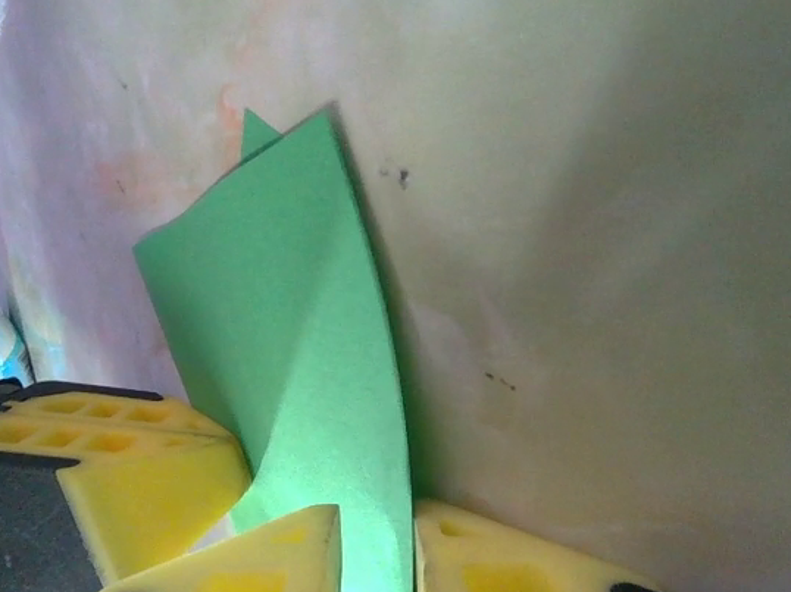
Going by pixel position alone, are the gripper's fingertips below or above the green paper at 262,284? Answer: below
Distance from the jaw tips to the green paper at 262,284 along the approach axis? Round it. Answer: 3 centimetres
